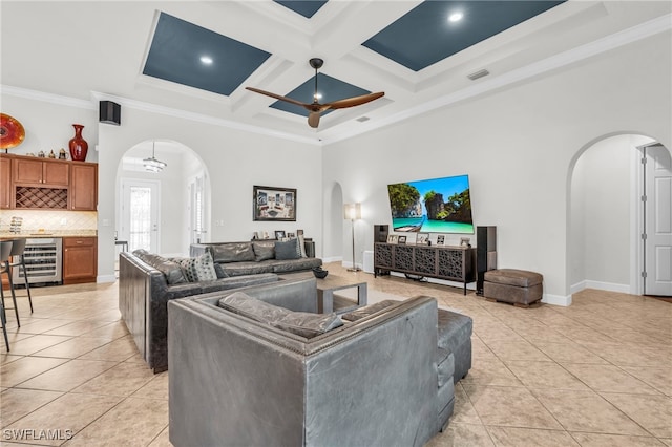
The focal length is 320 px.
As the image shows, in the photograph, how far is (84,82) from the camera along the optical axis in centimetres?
534

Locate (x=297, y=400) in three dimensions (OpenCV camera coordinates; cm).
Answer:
(-11, 53, 94)

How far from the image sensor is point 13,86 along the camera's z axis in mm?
5539

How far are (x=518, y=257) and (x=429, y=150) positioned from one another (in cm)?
251

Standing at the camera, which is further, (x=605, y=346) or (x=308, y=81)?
(x=308, y=81)

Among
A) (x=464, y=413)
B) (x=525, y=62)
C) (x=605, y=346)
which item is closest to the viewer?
(x=464, y=413)

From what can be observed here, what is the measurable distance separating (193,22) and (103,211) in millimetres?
4226

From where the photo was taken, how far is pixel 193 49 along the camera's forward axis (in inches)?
178

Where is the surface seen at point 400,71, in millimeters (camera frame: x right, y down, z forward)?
(1035, -2432, 5102)

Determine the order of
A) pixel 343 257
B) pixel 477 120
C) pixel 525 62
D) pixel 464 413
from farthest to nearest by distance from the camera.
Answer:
pixel 343 257, pixel 477 120, pixel 525 62, pixel 464 413

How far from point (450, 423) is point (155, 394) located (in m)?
1.97

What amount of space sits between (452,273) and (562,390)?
3.03 meters

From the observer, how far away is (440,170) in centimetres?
600

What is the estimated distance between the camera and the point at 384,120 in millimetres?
6910

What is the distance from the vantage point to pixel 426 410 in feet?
5.23

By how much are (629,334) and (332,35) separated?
4.72 metres

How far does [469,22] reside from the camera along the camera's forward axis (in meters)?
3.88

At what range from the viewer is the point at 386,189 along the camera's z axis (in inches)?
278

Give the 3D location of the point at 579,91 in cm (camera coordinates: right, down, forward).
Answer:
(331, -179, 433)

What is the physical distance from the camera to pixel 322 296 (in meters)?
3.30

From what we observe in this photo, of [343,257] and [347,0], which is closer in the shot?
[347,0]

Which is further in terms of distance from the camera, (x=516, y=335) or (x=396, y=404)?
(x=516, y=335)

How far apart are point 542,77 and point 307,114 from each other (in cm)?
452
